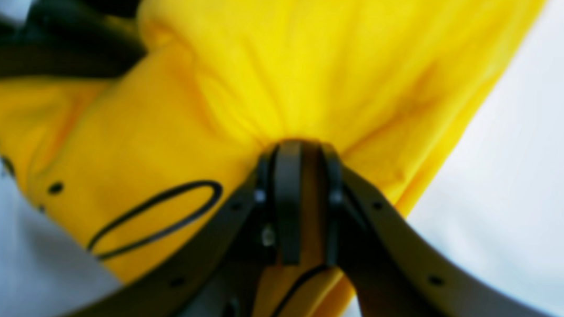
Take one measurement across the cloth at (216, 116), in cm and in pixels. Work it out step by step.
Real size ≈ 23.1 cm
Edge pixels: (8, 168), (520, 42)
Size in the image = √((520 − 8)² + (168 − 42)²) = 527 px
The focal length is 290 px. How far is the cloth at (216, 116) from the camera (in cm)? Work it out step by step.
Distance = focal length × real size ÷ size in the image = 290 × 23.1 ÷ 527 = 12.7 cm
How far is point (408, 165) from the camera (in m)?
0.113
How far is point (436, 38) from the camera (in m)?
0.121
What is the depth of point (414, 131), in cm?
11.5
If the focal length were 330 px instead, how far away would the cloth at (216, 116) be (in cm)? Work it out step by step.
Distance = focal length × real size ÷ size in the image = 330 × 23.1 ÷ 527 = 14.5 cm
